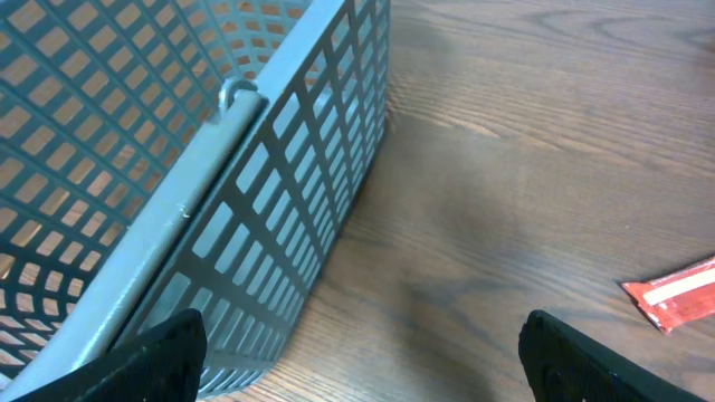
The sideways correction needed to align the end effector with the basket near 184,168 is 6 centimeters left.
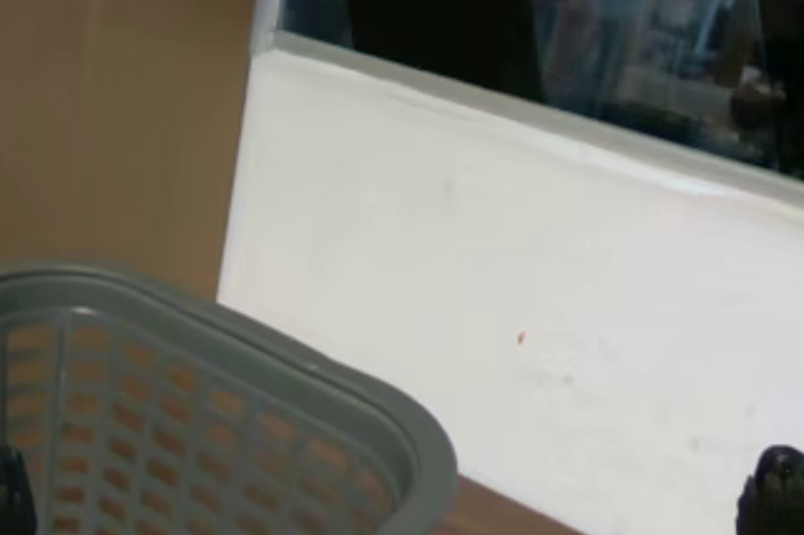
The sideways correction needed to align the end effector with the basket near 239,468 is 8 centimeters left.
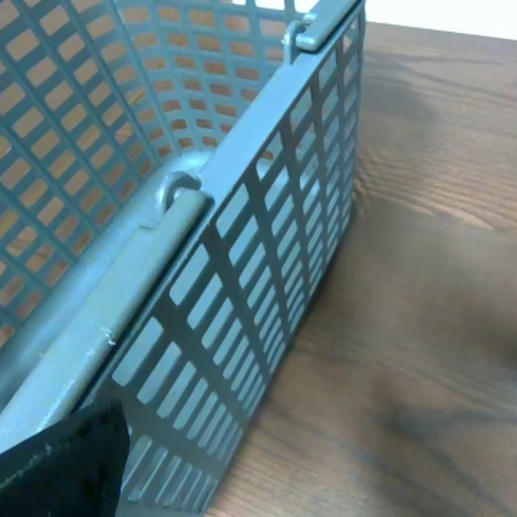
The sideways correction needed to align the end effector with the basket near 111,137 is 21 centimeters left.
